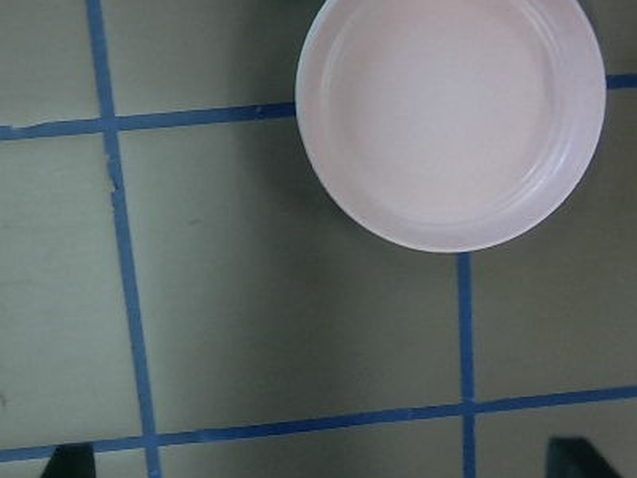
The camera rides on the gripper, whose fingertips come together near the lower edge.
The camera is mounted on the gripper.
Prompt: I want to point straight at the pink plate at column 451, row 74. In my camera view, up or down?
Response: up

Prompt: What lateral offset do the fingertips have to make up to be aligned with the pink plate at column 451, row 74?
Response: right by 11.6 centimetres

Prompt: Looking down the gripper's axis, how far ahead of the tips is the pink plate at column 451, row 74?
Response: 35.8 centimetres

